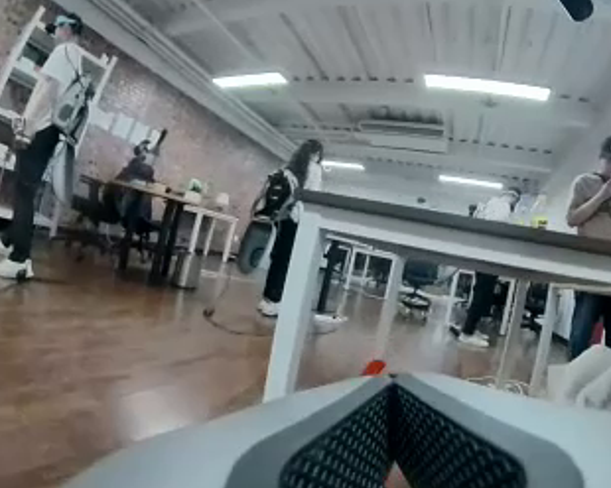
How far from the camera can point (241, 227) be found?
18.238ft

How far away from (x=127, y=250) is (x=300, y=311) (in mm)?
2576

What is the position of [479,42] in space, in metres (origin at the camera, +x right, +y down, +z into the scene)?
(1.624, -2.043, 2.231)

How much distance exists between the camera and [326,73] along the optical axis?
147.02 inches

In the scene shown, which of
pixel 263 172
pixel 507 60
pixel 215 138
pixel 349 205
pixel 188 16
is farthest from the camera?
pixel 263 172

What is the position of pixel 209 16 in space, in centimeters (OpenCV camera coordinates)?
(-107.6, -219.5, 256.6)

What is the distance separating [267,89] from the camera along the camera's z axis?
4.31 m

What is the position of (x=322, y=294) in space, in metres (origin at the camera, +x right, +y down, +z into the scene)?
(0.155, 0.500, 2.987)

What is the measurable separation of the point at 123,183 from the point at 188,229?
266.0cm

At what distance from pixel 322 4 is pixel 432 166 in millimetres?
3014

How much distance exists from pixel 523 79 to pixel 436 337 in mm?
3004

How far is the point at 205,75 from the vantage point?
12.274 ft

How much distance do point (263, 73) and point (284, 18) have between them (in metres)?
0.66

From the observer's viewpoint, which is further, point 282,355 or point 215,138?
point 215,138

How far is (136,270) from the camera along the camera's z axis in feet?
9.12

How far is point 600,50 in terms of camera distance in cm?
154.6

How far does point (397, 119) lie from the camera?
429.8 centimetres

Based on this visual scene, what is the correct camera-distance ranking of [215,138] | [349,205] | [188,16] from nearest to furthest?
[349,205] < [188,16] < [215,138]

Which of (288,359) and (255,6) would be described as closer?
(288,359)

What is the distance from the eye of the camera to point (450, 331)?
278.7cm

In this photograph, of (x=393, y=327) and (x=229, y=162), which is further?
(x=229, y=162)

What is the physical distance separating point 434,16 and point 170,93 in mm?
3540

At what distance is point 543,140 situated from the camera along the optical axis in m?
3.34
